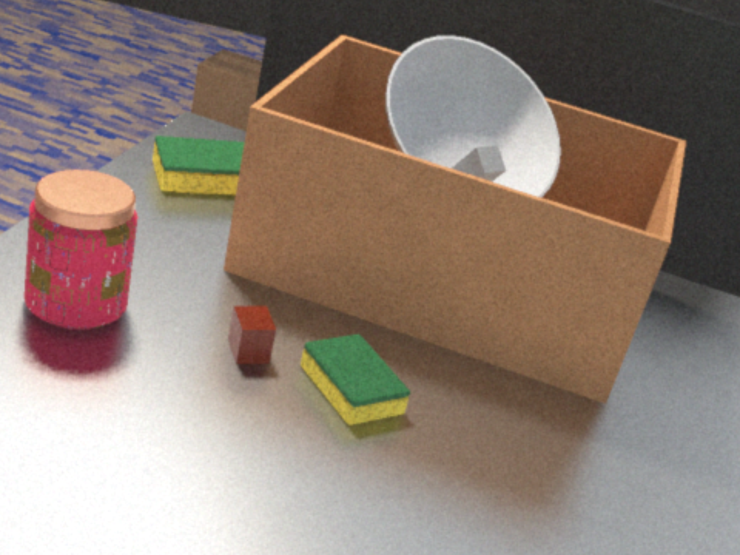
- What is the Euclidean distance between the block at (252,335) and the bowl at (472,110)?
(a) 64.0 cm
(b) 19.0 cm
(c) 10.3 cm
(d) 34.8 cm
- (d)
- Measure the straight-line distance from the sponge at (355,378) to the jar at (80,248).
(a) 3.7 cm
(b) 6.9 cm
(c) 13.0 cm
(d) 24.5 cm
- (d)
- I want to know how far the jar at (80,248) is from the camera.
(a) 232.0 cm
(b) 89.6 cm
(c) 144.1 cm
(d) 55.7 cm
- (b)
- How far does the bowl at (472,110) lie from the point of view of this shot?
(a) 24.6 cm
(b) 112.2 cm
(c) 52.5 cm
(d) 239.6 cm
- (b)
